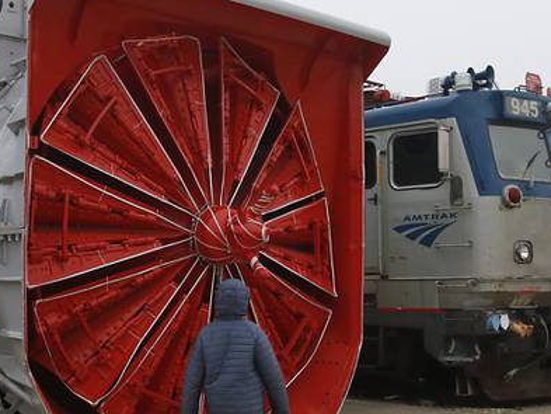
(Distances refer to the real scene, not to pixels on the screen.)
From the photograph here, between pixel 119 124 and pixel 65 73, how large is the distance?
0.48 m

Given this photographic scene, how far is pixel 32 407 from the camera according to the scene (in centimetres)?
592

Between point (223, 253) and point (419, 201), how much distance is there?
4.04 metres

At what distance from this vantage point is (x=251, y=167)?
7.11 meters

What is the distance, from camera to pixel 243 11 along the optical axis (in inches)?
261

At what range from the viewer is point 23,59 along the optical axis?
24.1 feet

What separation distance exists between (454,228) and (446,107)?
1.25 m

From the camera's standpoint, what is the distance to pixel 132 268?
6.16 metres

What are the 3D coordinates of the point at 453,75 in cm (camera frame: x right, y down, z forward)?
(185, -137, 990)

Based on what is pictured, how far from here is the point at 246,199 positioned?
681 cm

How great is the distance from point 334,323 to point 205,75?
2.18 metres

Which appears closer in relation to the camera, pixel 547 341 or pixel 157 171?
pixel 157 171

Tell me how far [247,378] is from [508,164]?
5155 millimetres

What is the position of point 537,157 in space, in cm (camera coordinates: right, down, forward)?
(272, -51, 988)

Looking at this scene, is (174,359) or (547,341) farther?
(547,341)

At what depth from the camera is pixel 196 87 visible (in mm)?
6515

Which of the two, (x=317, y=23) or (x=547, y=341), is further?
(x=547, y=341)

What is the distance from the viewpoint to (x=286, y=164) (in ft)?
23.6

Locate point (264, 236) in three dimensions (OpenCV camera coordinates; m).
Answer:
(-0.08, 0.20, 6.41)

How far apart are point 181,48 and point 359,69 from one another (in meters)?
1.70

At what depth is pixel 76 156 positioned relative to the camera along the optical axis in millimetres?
5858
